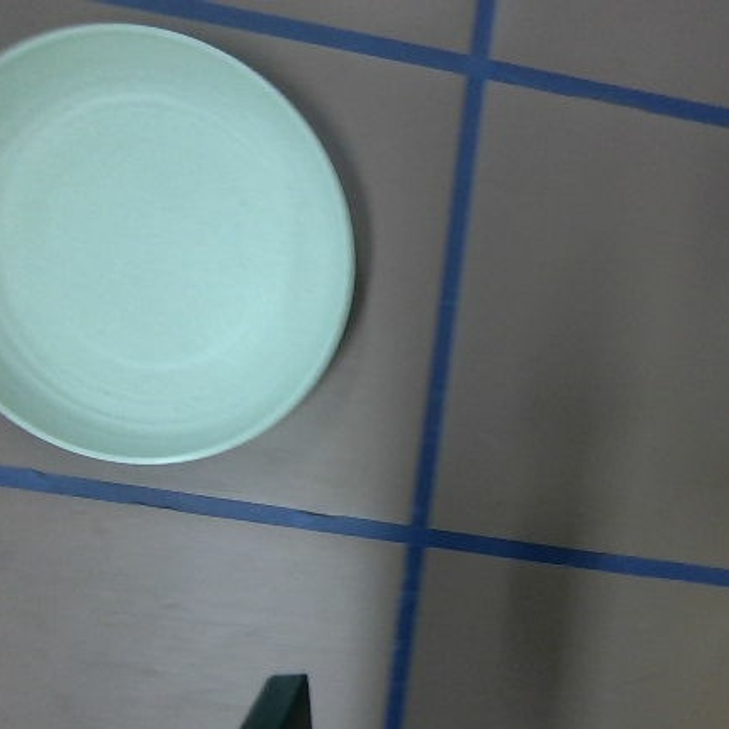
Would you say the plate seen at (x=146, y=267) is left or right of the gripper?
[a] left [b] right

[a] left

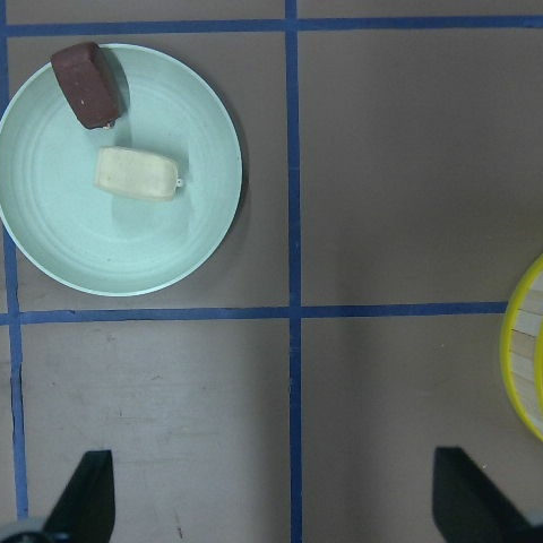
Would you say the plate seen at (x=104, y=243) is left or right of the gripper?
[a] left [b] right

[a] left

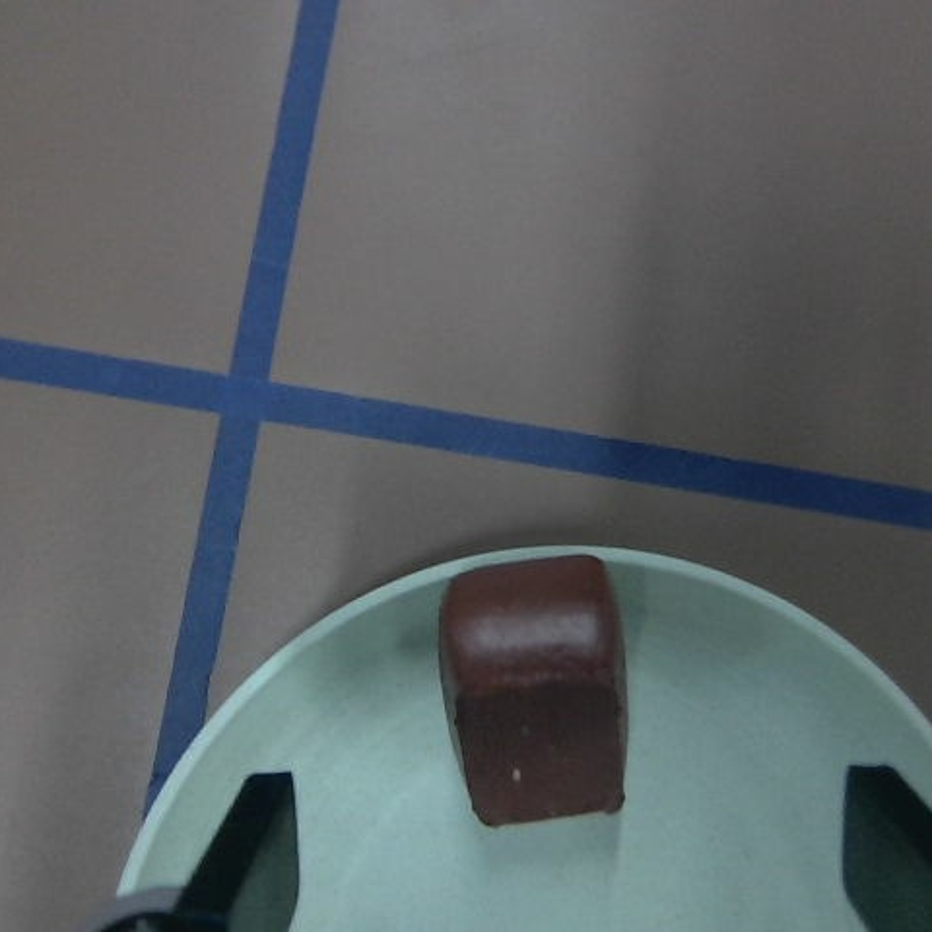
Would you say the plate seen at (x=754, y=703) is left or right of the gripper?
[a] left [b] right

[b] right

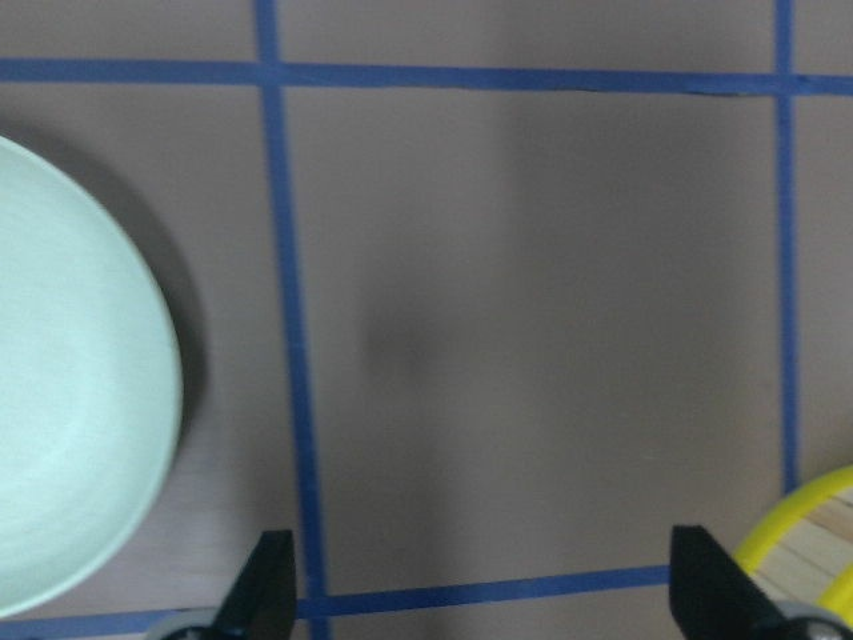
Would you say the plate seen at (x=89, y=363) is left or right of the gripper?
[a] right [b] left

[b] left

